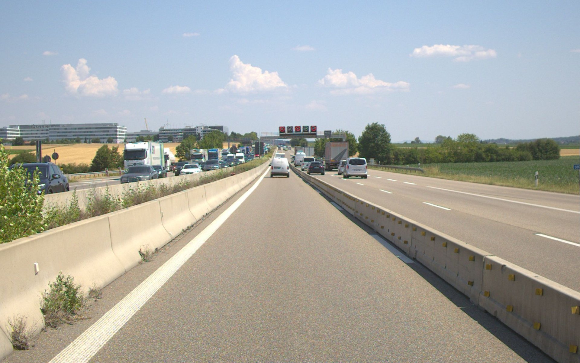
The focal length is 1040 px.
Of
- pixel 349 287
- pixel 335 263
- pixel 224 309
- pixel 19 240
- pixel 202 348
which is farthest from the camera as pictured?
pixel 335 263

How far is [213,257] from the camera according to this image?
16850mm

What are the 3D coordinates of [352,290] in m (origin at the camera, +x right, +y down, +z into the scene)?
(0.77, 1.36, 12.54)

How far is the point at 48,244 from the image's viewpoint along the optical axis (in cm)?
1016

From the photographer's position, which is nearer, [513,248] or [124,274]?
[124,274]

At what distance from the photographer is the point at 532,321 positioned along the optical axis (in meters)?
8.85

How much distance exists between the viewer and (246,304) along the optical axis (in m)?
11.3

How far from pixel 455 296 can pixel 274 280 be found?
2671 millimetres

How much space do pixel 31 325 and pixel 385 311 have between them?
383 cm

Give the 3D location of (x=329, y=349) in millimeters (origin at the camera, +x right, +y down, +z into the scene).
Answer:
(344, 1412, 8598)

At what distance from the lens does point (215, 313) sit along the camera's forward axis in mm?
10626

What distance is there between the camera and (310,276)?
46.4ft

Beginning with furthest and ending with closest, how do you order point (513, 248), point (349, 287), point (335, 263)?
point (513, 248) → point (335, 263) → point (349, 287)

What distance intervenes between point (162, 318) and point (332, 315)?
1.70m

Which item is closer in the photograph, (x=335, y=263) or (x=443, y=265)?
(x=443, y=265)

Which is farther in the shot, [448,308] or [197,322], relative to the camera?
[448,308]

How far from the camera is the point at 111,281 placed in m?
12.6

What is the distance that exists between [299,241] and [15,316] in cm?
1209

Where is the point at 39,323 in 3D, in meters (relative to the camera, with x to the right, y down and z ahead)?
(-2.19, 1.27, 9.10)

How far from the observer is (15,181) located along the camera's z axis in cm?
1008

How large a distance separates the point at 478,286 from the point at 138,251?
20.4 feet

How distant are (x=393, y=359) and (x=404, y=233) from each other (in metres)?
11.3

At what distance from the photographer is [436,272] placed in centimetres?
1466
